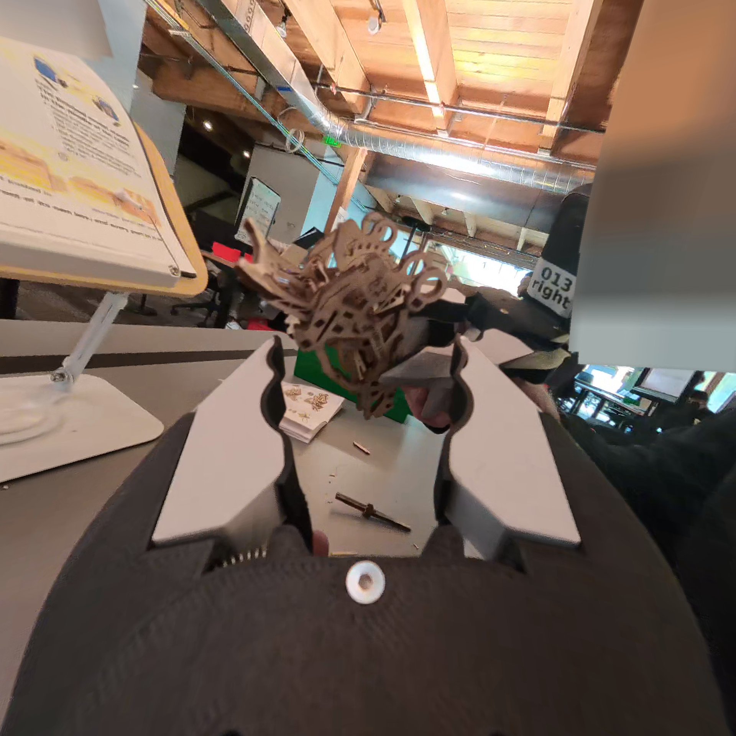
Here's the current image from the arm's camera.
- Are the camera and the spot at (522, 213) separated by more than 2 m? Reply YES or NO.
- YES
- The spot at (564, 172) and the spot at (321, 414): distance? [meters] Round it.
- 4.1 m
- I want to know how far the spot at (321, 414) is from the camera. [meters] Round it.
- 0.5 m
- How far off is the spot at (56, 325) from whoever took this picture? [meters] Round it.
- 0.5 m
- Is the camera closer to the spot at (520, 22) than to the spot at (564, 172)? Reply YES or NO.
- YES
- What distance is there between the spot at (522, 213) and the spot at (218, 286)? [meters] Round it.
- 3.8 m
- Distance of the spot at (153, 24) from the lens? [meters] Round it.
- 4.5 m
